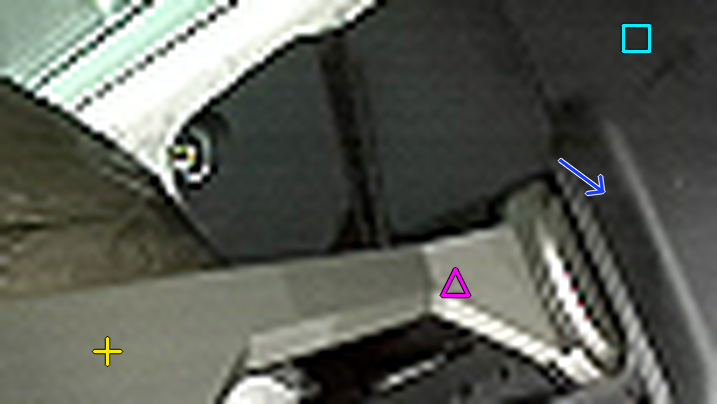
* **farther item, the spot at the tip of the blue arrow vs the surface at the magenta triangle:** The spot at the tip of the blue arrow.
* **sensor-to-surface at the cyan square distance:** 40.6 centimeters.
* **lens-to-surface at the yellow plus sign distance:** 17.1 centimeters.
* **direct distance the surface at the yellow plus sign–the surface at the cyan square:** 37.7 centimeters.
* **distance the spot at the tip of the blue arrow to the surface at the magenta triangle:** 16.1 centimeters.
